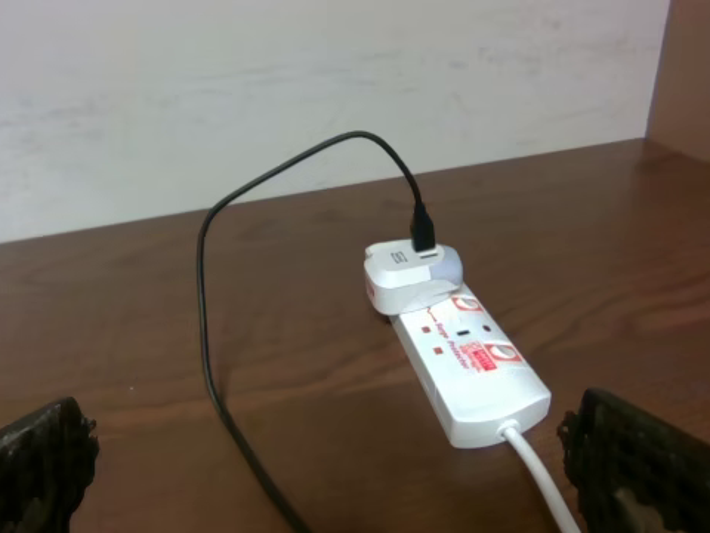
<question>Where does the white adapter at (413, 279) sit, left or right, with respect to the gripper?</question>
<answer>Right!</answer>
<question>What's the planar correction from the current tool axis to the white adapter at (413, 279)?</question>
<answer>6.3 centimeters to the right and 8.1 centimeters down</answer>
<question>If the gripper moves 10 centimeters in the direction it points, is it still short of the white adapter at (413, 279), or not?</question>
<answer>yep</answer>
